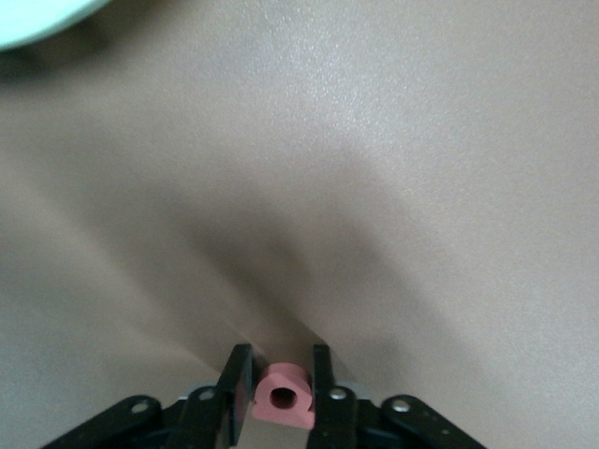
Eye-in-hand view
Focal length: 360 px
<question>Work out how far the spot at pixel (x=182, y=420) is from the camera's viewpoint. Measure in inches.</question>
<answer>It's 3.9 inches away.</answer>
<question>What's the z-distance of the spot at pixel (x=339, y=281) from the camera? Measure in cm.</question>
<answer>Roughly 14.9 centimeters from the viewpoint.</answer>
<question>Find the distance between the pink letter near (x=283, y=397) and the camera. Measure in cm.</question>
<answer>I'd estimate 15.3 centimeters.</answer>
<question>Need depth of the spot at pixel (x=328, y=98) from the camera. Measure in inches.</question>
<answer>5.3 inches or so.</answer>
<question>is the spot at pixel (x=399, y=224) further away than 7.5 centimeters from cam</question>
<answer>yes</answer>
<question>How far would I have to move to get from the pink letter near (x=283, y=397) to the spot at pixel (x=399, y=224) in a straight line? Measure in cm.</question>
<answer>It's about 8.7 centimeters.</answer>
